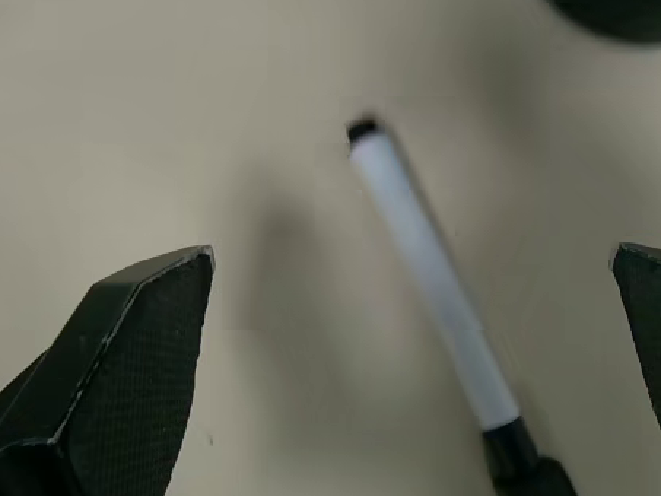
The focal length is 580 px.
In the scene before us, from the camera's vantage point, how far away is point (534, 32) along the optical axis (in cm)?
14.7

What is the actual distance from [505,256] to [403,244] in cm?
2.4

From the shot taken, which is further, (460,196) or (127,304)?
(460,196)

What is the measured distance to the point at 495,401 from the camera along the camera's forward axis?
0.407 ft

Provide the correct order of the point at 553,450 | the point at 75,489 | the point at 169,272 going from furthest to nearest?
the point at 553,450, the point at 169,272, the point at 75,489

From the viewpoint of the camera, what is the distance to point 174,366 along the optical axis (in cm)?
8.4

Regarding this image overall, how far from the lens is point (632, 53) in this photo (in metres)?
0.147

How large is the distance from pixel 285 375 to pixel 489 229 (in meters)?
0.057

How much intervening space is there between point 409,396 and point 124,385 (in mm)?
70

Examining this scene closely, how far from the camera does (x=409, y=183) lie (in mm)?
134

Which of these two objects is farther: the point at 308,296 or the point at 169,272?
the point at 308,296

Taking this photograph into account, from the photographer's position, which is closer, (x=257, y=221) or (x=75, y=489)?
(x=75, y=489)

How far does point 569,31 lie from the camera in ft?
0.485

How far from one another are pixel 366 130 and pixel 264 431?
0.071 metres

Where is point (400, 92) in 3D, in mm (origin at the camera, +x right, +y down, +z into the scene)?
(17, -38, 139)

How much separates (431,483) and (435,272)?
45mm

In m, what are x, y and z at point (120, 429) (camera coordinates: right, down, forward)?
(-0.024, 0.021, 0.068)

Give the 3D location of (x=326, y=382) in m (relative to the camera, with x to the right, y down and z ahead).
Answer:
(-0.001, 0.029, 0.124)

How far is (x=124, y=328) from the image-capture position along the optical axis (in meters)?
0.071

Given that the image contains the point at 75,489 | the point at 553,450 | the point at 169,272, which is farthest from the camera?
the point at 553,450

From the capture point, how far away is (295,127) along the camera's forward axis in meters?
0.136

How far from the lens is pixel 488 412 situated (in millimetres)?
124
